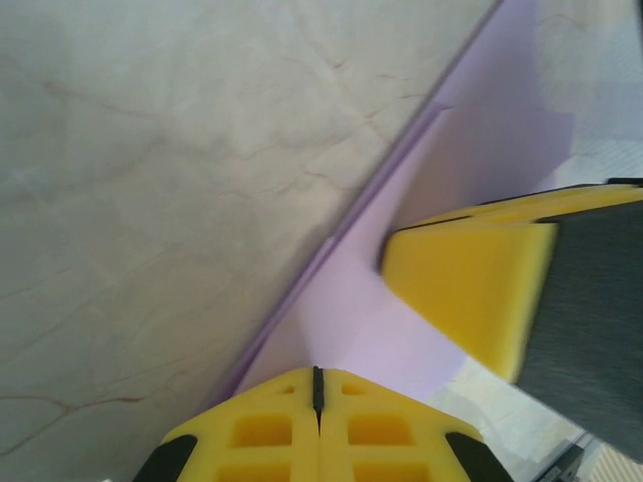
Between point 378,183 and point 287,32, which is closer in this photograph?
point 287,32

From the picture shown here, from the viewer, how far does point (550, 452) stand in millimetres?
345

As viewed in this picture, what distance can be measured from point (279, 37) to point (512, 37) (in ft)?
0.292

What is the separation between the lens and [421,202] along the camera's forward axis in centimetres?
11.4

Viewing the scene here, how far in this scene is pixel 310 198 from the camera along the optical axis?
0.087 m

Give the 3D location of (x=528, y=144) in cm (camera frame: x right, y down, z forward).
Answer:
(8.2, -3.8, 15.0)

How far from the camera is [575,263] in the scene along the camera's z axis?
2.98 inches

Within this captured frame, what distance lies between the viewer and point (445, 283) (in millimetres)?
91

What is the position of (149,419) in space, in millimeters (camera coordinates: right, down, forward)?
(-32, 34, 76)

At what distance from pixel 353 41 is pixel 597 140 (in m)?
0.181

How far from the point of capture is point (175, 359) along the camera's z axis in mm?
76

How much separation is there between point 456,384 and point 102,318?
148mm

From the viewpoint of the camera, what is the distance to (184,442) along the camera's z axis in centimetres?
6.1

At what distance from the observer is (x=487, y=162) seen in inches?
5.24

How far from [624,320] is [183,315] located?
0.274ft

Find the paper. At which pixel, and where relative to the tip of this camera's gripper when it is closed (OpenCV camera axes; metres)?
(361, 321), offset (0.012, -0.013, 0.019)

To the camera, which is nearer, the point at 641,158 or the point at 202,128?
the point at 202,128

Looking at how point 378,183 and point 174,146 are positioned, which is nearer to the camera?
point 174,146
